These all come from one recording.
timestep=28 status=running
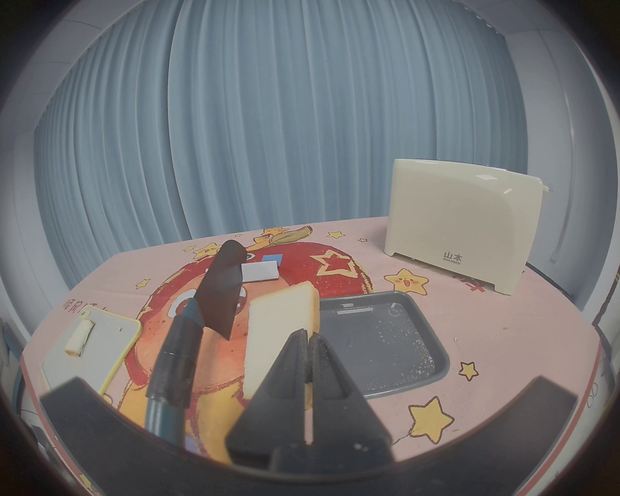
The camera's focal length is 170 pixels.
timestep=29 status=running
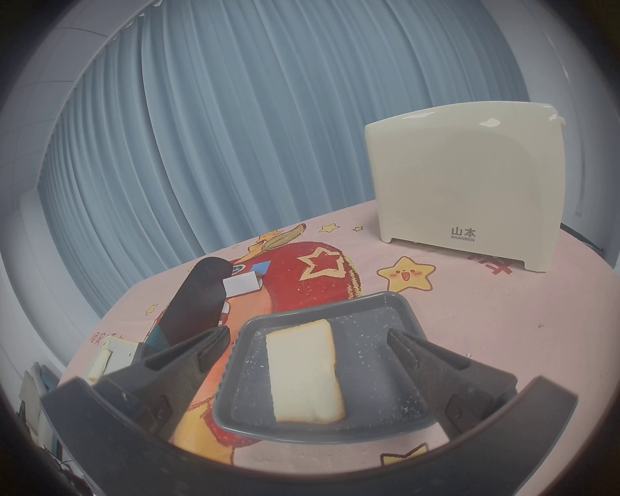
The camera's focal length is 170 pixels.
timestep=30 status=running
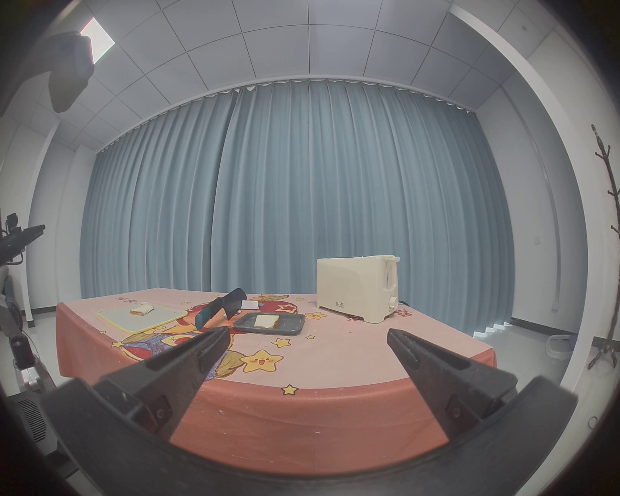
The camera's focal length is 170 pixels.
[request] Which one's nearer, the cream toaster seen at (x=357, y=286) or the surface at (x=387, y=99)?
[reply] The cream toaster seen at (x=357, y=286)
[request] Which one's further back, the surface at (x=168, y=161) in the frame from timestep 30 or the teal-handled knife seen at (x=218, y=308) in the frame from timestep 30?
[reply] The surface at (x=168, y=161) in the frame from timestep 30
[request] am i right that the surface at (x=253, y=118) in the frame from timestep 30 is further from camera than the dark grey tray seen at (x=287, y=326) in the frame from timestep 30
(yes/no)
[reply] Yes
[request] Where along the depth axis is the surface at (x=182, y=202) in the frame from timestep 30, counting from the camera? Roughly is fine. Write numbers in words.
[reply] One hundred thirty-one centimetres
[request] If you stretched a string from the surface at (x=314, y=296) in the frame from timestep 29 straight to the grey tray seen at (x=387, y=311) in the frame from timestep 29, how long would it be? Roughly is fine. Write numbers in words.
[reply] Eight centimetres
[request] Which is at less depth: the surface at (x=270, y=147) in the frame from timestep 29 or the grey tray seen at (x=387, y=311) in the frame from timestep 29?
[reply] The grey tray seen at (x=387, y=311) in the frame from timestep 29
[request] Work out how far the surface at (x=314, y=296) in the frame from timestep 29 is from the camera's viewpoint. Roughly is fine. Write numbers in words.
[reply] Eighteen centimetres
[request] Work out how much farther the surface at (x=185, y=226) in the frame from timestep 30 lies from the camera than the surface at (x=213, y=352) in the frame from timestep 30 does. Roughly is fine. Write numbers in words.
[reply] One hundred twenty-two centimetres
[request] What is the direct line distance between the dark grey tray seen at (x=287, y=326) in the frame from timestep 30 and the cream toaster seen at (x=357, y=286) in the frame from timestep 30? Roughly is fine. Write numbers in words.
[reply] Nineteen centimetres
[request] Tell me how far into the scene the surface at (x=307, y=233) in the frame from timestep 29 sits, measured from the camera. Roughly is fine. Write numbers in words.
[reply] Thirty-six centimetres
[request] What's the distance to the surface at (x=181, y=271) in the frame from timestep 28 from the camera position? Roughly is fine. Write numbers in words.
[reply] Twenty-nine centimetres
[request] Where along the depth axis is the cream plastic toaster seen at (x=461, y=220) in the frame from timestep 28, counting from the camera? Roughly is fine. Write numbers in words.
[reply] Seventeen centimetres
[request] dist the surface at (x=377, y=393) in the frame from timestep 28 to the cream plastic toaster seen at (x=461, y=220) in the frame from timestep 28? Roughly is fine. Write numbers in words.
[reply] Twenty-two centimetres
